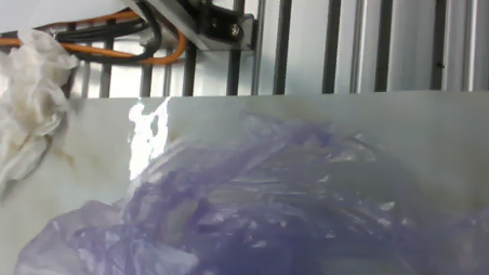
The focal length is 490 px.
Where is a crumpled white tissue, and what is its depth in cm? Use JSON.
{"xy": [27, 107], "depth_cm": 43.0}
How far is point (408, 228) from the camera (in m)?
0.33
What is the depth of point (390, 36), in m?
0.38
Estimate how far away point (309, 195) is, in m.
0.34
